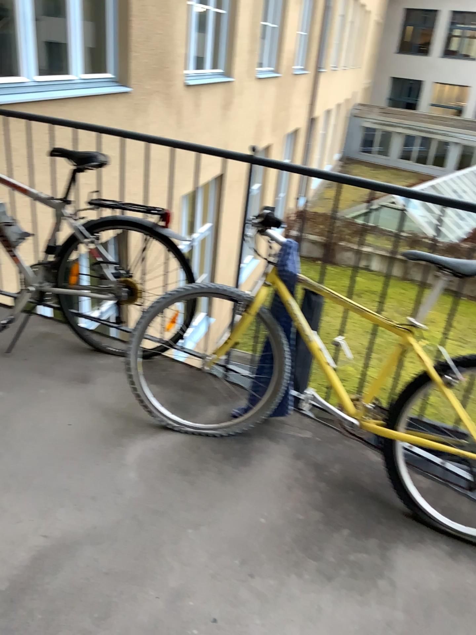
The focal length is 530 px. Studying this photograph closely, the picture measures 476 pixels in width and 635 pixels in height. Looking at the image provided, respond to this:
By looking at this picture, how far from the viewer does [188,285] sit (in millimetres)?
2045

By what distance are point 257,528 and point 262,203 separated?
120cm

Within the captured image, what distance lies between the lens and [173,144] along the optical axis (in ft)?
7.24

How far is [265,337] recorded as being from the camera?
207 centimetres

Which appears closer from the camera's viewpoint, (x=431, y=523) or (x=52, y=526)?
(x=52, y=526)

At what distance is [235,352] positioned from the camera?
2.07 meters

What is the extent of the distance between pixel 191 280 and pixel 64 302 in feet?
3.01

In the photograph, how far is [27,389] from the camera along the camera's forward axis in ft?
7.35

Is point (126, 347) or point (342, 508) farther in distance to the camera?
point (126, 347)

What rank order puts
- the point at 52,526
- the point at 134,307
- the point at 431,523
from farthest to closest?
the point at 134,307, the point at 431,523, the point at 52,526

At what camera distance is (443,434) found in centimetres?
174

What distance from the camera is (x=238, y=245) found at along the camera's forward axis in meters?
2.21

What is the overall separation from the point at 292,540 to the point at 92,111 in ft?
13.8

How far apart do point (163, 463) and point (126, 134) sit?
1.39 meters

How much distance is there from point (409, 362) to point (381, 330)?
14 centimetres

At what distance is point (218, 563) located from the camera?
159 centimetres

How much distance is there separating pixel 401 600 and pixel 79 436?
124 cm

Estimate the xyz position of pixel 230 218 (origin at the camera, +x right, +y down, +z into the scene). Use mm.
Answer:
(-28, -394, 2246)

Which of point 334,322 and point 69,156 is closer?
point 334,322

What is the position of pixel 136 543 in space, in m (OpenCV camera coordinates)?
(-0.31, 0.72, 1.62)

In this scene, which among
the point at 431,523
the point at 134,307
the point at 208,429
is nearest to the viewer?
the point at 431,523

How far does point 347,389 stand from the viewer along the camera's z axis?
1905 millimetres

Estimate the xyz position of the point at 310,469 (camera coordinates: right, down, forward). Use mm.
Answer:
(274, 594, 1978)
